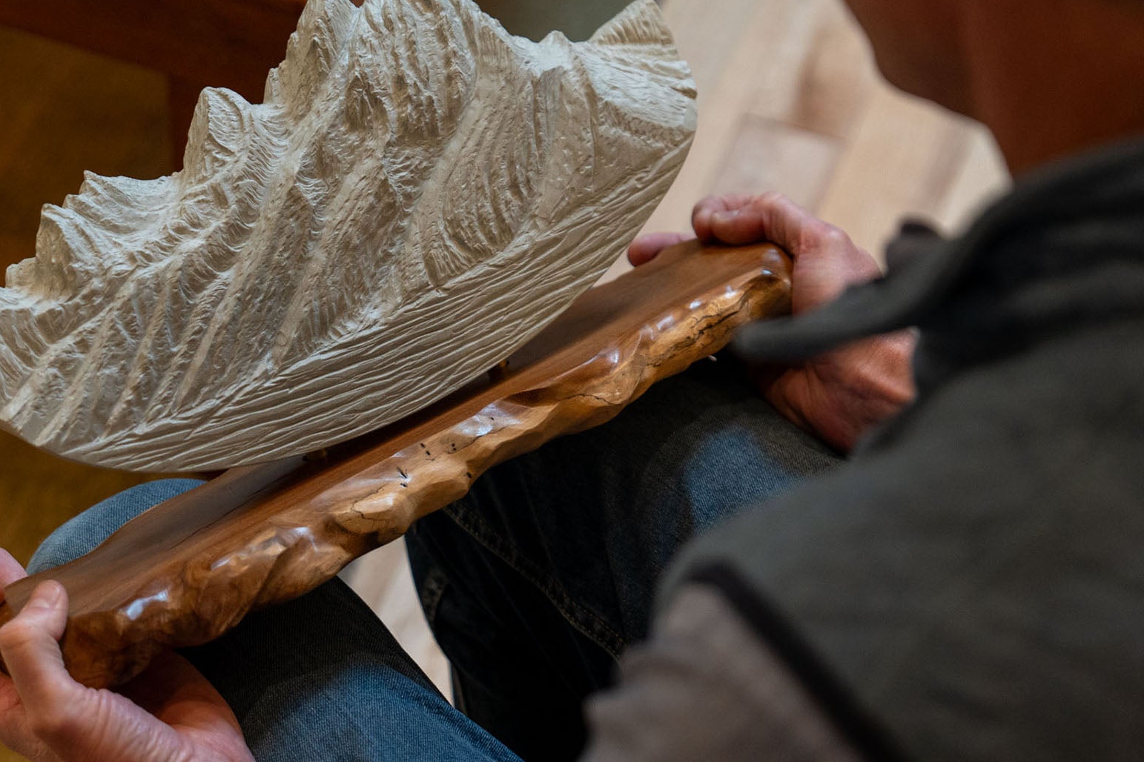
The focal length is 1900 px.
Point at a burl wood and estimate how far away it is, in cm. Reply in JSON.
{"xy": [393, 465], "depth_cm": 99.8}
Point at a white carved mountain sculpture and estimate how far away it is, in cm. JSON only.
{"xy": [333, 240], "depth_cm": 98.7}
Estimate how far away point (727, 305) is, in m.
1.080
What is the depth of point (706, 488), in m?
1.077
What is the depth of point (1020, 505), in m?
0.722
